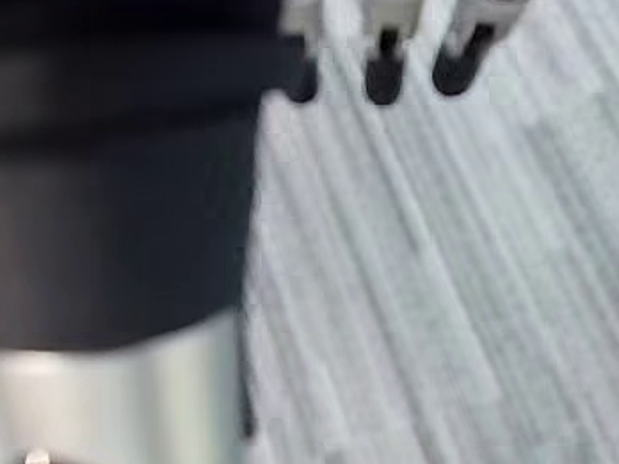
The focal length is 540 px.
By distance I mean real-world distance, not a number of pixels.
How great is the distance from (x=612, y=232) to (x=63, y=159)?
21.89 inches

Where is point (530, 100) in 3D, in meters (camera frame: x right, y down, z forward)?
(0.228, -0.136, 0.552)

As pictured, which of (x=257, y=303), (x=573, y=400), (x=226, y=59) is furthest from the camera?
(x=257, y=303)

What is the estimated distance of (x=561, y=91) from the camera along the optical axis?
0.539 m

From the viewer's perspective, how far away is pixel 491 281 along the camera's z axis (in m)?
0.553

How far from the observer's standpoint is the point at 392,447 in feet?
1.911

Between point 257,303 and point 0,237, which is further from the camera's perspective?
point 257,303

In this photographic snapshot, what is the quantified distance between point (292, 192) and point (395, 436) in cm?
30.7

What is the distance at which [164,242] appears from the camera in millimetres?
51

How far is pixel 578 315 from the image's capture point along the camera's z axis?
515 mm

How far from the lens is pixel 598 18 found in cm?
52.9

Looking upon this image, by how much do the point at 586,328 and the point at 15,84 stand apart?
55.8 centimetres

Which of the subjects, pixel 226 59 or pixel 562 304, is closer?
pixel 226 59

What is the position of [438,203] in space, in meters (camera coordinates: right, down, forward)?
(0.140, -0.031, 0.586)

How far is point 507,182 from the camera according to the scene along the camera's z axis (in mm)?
554

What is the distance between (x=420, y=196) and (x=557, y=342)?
7.83 inches

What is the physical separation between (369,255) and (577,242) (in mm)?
214

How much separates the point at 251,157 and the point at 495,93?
57.0 centimetres

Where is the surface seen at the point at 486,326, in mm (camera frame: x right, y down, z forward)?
(179, 95, 551)

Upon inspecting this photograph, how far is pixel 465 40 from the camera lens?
0.153 m

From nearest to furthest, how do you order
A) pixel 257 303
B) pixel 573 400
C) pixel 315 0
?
pixel 315 0 → pixel 573 400 → pixel 257 303

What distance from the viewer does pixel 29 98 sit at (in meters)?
0.041

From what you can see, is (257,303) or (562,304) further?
(257,303)
